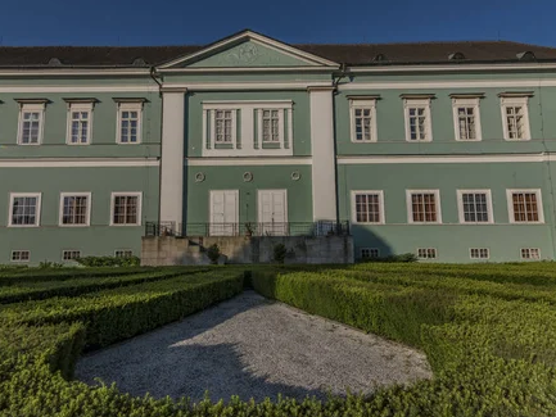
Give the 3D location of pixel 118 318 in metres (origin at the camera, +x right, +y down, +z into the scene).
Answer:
(-2.46, 1.70, 5.72)

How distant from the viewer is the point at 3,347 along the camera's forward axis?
10.8 ft

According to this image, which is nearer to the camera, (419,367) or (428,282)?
(419,367)

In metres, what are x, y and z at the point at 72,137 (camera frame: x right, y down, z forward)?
(-11.32, -3.89, 20.03)

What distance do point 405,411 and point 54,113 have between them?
74.7 feet

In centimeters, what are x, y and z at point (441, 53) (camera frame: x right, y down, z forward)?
(1036, -998, 2506)

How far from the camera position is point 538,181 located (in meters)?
21.1

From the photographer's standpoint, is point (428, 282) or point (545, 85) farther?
point (545, 85)

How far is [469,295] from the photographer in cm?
618

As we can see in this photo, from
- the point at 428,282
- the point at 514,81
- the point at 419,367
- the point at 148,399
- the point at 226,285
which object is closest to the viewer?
the point at 148,399

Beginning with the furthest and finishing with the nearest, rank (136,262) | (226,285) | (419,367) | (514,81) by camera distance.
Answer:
(514,81) → (136,262) → (226,285) → (419,367)

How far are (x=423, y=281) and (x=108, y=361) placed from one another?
580 cm

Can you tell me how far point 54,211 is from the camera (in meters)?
19.2

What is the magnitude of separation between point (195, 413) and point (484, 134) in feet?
75.4

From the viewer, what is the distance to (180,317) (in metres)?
7.24

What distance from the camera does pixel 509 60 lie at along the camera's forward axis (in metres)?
21.5

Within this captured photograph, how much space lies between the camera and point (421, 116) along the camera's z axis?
21669 millimetres

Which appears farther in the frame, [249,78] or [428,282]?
[249,78]

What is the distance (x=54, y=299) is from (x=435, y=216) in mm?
19003

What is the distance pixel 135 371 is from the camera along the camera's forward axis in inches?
190

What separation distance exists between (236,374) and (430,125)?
20.0 metres

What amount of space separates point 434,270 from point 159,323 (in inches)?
306

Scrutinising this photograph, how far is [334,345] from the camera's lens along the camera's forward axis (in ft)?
19.6
